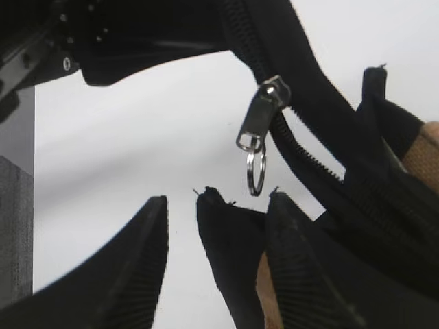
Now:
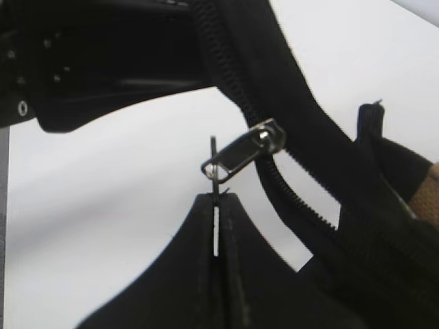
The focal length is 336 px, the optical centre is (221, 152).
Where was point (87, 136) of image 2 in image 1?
[109, 101]
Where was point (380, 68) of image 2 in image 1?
[399, 40]
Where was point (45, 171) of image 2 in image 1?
[70, 132]
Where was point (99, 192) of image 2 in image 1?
[120, 154]
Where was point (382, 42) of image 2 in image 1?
[403, 14]
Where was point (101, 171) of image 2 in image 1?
[122, 134]
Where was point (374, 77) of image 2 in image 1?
[392, 49]
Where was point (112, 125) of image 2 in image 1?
[133, 90]
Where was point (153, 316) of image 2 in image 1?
on the gripper
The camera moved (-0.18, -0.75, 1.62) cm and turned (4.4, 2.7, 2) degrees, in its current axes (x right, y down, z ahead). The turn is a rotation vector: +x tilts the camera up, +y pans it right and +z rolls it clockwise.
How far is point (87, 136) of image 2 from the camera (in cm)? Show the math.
Same point in image 1: (109, 101)
Lens distortion: small
Corrected for the turn = (109, 101) rotated by (-4.4, -2.7, -2) degrees = (91, 131)
Parallax in y = 131 - 136 = -5 px, too small to triangulate
Depth by eye ≈ 43.4 cm
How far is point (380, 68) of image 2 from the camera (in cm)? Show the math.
Same point in image 1: (399, 40)
Lens distortion: small
Corrected for the turn = (399, 40) rotated by (-4.4, -2.7, -2) degrees = (372, 65)
Parallax in x = 372 - 380 = -8 px, too small to triangulate
Depth by eye ≈ 38.4 cm
